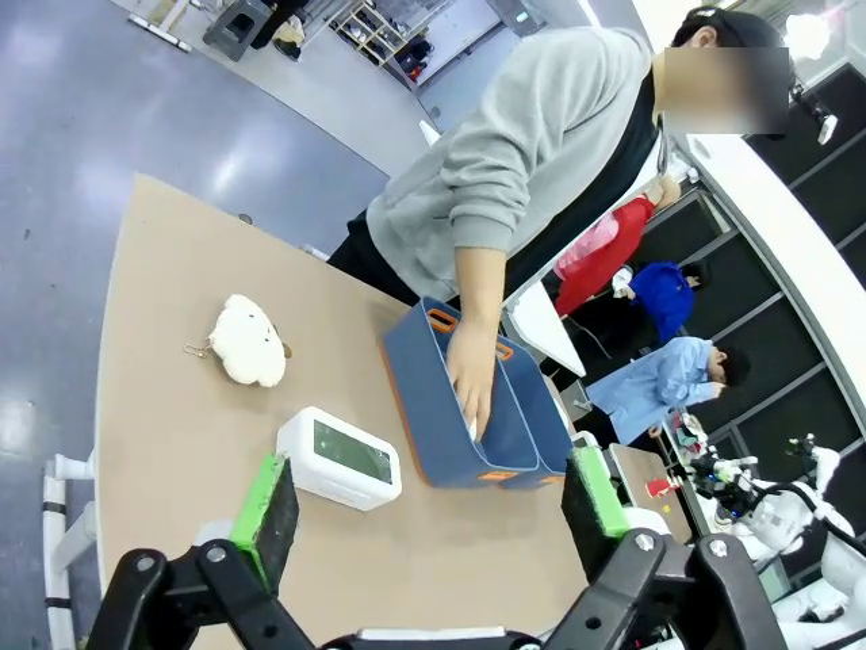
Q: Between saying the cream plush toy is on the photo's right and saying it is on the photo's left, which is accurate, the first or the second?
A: the second
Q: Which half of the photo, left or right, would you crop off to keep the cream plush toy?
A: right
